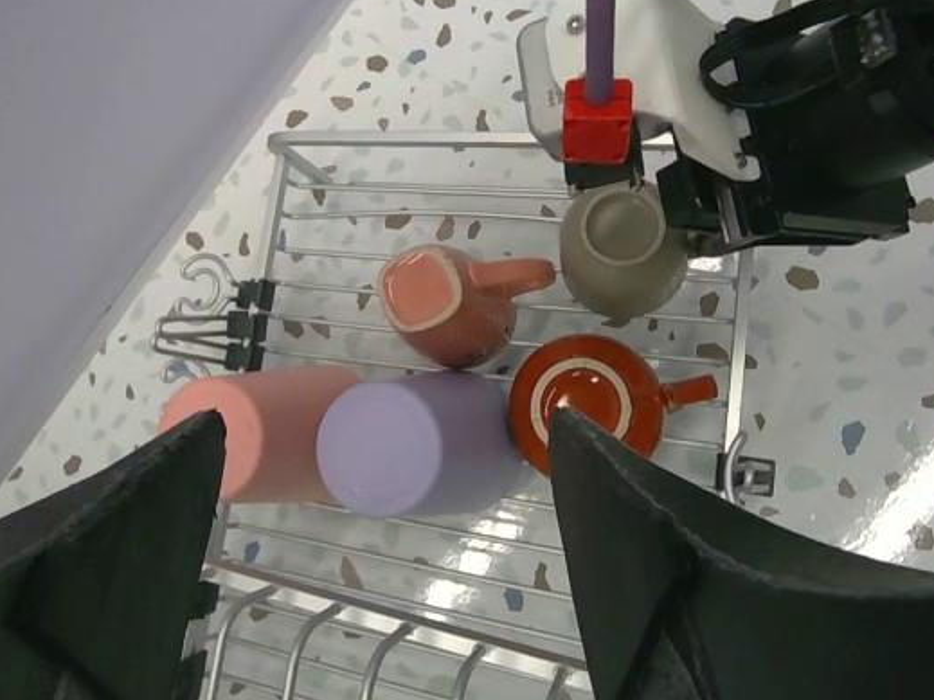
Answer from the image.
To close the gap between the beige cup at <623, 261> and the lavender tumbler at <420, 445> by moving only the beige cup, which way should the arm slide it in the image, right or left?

left

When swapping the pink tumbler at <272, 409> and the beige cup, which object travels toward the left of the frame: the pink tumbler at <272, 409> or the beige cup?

the beige cup

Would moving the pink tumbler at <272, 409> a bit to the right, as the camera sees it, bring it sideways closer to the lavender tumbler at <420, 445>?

yes

